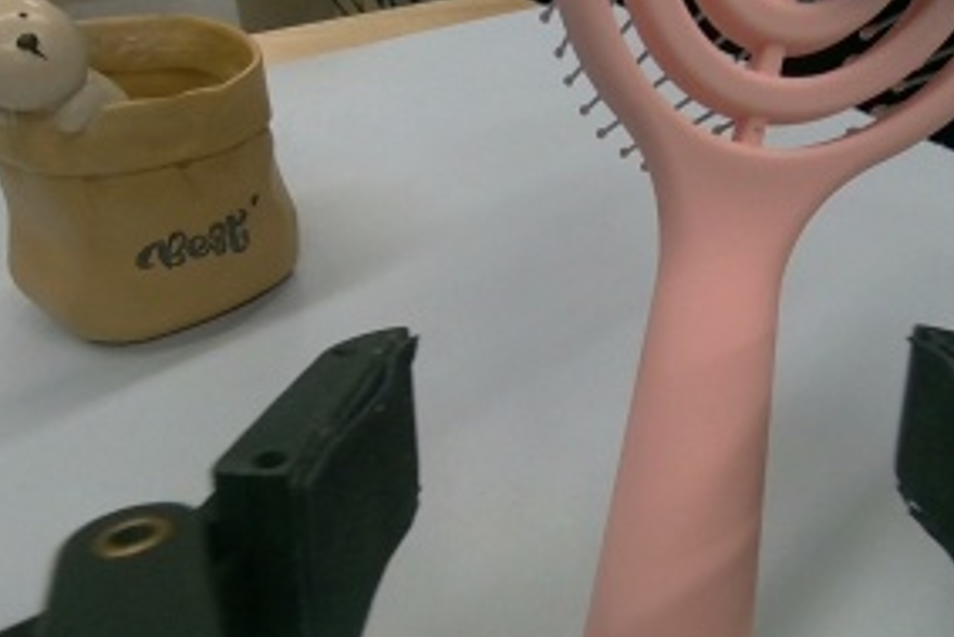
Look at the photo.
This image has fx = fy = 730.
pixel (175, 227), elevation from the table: 1.6in
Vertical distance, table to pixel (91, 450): 0.0in
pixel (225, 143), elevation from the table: 2.4in
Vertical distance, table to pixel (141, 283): 1.0in
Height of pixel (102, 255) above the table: 1.4in
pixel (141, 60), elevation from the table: 2.6in
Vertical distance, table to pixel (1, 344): 0.0in
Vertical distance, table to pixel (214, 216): 1.6in
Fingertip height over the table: 3.5in
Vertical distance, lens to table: 6.6in
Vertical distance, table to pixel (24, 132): 2.9in
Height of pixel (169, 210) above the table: 1.8in
